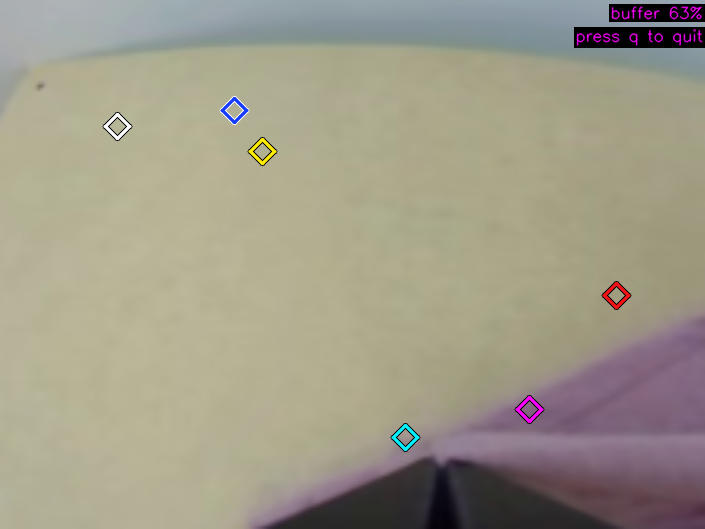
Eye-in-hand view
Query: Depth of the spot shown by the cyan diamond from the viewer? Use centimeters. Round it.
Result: 26cm
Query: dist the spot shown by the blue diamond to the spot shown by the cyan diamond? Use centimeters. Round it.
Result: 23cm
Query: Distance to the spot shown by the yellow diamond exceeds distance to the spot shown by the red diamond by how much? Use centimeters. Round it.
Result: 6cm
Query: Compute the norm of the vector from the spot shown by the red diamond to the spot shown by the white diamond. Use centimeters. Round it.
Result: 32cm
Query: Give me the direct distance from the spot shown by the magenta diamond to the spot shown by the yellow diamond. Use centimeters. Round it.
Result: 21cm
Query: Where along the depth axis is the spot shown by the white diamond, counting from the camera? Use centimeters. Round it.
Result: 38cm
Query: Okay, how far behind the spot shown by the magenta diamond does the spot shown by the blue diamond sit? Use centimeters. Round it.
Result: 11cm
